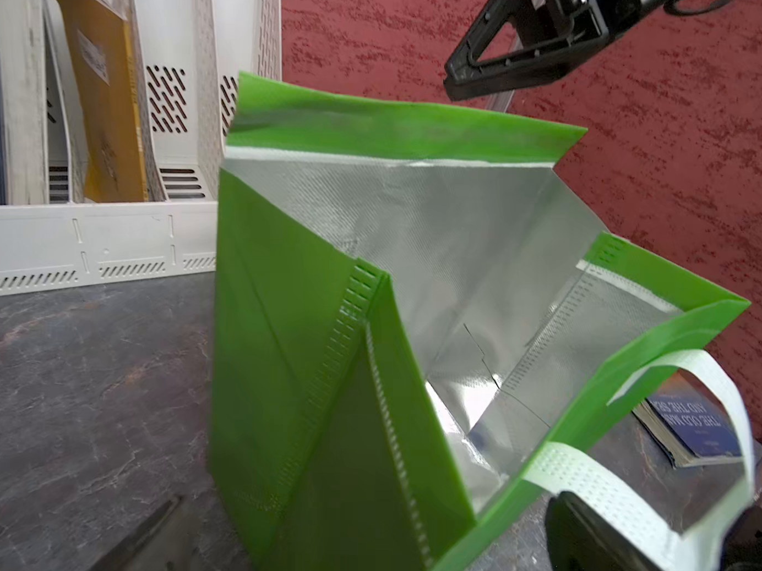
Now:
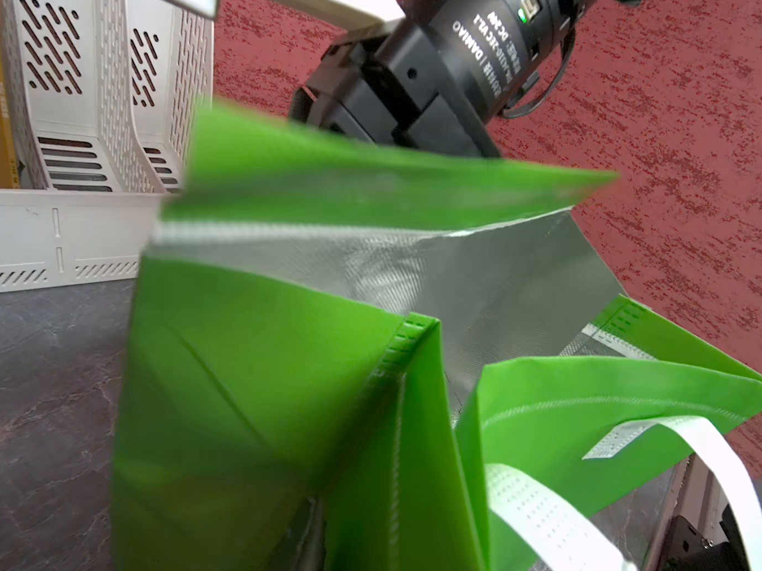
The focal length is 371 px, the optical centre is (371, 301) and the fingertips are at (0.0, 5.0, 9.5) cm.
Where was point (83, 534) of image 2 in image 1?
[189, 444]
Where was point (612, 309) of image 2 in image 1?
[598, 244]
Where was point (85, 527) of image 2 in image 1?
[190, 440]
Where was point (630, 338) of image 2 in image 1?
[616, 268]
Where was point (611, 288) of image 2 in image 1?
[595, 226]
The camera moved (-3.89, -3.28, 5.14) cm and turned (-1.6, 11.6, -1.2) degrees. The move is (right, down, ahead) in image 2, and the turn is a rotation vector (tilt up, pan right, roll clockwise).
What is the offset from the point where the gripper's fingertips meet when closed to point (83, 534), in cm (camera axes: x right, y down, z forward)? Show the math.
In image 1: (189, 444)
Lens distortion: small
Without the rotation = (189, 444) rotated by (1.6, -11.6, 1.2) degrees = (83, 445)
Parallax in y = 445 − 534 = -89 px
Pixels from centre = 445 − 301 = 144 px
Depth = (focal length × move down − pixels from centre × move ahead) / parallax = (371 × (-3.28) − 144 × 5.14) / (-89) = (-1216.88 − 740.16) / (-89) = -1957.04 / (-89) = 22.0 cm
Right of the camera ≈ -17.1 cm
Down from the camera ≈ 13.0 cm
Offset = (right, down, depth) − fingertips = (-17.1, 13.0, 22.0) − (0.0, 5.0, 9.5) = (-17.1, 8.0, 12.5) cm
Is that point where the fingertips would close? no
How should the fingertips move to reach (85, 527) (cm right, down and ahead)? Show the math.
In image 1: (190, 440)
Lens distortion: small
Without the rotation = (190, 440) rotated by (1.6, -11.6, 1.2) degrees = (85, 441)
Parallax in y = 441 − 527 = -86 px
Pixels from centre = 441 − 301 = 140 px
Depth = (focal length × move down − pixels from centre × move ahead) / parallax = (371 × (-3.28) − 140 × 5.14) / (-86) = (-1216.88 − 719.6) / (-86) = -1936.48 / (-86) = 22.5 cm
Right of the camera ≈ -17.4 cm
Down from the camera ≈ 12.9 cm
Offset = (right, down, depth) − fingertips = (-17.4, 12.9, 22.5) − (0.0, 5.0, 9.5) = (-17.4, 7.9, 13.0) cm
Is that point where the fingertips would close? no
